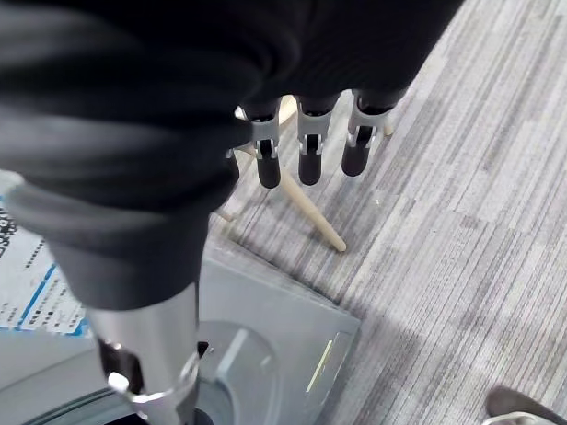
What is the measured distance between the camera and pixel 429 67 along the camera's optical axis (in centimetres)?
77.7

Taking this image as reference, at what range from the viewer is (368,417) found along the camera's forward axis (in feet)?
1.639

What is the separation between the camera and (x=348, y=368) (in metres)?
0.545

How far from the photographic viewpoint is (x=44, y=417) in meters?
0.133

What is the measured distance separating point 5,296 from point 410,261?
0.599 m

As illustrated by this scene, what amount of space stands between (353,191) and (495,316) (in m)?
0.359

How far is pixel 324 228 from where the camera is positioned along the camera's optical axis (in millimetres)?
584

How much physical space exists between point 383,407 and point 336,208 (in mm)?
407

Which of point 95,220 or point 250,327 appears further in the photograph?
point 250,327

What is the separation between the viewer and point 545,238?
0.526m

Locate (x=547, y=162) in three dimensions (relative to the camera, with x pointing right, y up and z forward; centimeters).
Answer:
(49.0, 9.2, 57.4)

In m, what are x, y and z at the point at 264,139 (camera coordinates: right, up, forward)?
(-0.011, 0.040, 0.162)

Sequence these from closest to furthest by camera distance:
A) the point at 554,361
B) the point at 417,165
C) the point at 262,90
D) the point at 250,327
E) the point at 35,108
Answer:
the point at 35,108 < the point at 262,90 < the point at 250,327 < the point at 554,361 < the point at 417,165

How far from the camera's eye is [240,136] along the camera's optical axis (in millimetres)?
62

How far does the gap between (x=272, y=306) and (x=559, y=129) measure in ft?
2.163

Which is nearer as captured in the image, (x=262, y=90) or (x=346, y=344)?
(x=262, y=90)

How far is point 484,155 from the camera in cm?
62.4

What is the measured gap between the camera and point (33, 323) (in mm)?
136

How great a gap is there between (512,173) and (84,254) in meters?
0.720

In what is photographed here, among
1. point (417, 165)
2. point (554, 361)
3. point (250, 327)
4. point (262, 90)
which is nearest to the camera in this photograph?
point (262, 90)

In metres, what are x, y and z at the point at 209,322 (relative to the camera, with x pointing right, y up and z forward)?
(-0.063, -0.094, 0.240)

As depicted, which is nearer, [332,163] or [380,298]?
[380,298]

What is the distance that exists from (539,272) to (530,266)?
1.6cm
